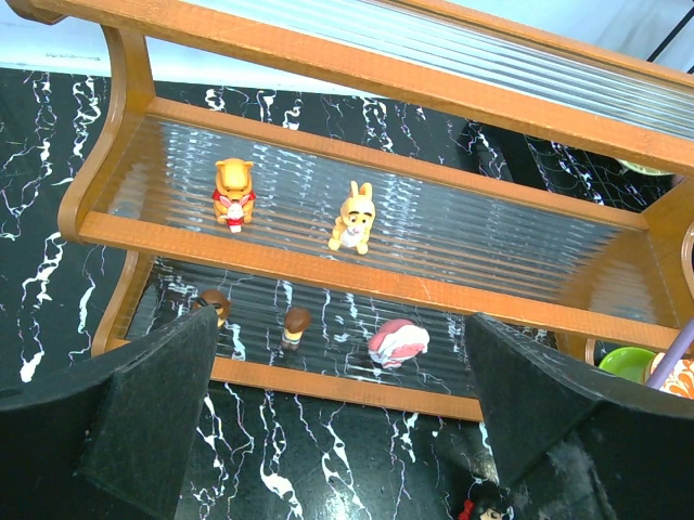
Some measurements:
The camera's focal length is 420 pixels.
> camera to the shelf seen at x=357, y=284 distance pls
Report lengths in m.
~0.299 m
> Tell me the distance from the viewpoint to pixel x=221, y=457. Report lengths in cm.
~36.4 cm
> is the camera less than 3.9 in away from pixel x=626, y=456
yep
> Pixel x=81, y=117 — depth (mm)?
~519 mm
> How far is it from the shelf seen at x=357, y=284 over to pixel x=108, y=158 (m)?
~0.194 m
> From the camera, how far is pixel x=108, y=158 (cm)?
~29.2 cm
